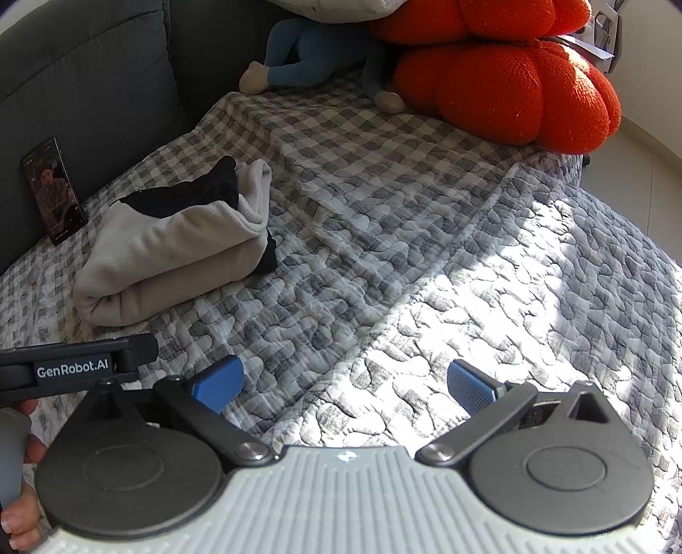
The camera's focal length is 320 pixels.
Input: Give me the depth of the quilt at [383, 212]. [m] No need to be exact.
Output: around 0.29 meters
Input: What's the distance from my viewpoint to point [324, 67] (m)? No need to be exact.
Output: around 0.43 meters
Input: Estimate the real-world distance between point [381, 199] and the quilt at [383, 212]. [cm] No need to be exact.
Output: around 2 centimeters
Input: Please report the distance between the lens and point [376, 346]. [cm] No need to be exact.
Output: around 21 centimeters
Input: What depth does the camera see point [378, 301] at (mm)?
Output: around 233 millimeters
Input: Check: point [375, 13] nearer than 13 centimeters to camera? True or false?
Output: false
